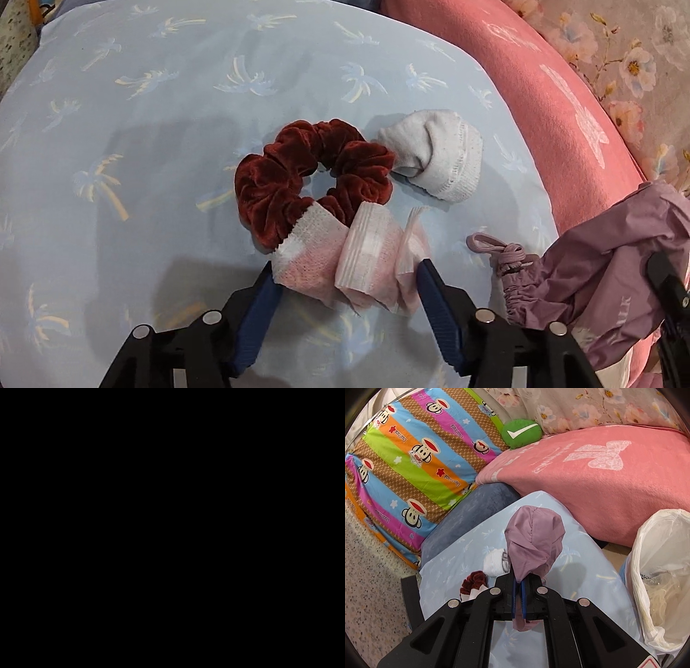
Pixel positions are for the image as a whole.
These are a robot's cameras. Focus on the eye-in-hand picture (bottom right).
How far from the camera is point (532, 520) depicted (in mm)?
106

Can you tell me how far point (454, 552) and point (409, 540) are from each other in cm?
65.4

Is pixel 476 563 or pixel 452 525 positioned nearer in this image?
pixel 476 563

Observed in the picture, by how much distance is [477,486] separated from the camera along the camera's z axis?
3.417 feet

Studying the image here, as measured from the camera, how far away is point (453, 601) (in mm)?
65

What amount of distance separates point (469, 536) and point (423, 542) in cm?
66.9

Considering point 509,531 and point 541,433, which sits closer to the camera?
point 509,531

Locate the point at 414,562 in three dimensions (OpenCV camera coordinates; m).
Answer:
(-0.849, 0.241, 0.830)

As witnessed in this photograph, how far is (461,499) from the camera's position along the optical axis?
976mm

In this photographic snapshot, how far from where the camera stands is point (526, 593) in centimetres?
8.2

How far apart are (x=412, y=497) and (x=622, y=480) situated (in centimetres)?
110.8

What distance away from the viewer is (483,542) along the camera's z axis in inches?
15.65

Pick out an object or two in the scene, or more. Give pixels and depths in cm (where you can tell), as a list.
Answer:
- translucent white bag (657, 571)
- salmon-pink blanket (614, 478): 23.3 cm
- green cushion (520, 433): 90.7 cm
- striped cartoon-monkey quilt (416, 459): 61.2 cm
- purple pouch (534, 538): 10.2 cm
- white bin bag (647, 551)

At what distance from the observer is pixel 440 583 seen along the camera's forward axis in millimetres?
380

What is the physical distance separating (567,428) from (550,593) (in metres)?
1.151

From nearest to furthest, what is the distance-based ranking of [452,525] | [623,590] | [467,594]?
[623,590] → [467,594] → [452,525]

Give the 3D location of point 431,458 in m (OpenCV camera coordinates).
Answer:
(-0.612, -0.529, 0.686)

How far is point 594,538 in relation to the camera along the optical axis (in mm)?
414
